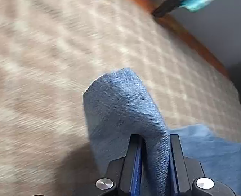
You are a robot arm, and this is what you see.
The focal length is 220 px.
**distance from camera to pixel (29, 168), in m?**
0.131 m

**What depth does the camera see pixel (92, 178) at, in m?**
0.163 m

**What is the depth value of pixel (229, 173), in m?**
0.290 m

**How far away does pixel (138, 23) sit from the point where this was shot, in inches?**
13.0 in

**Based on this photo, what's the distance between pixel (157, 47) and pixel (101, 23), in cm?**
12.5 cm

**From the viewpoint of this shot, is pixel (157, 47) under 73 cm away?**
yes

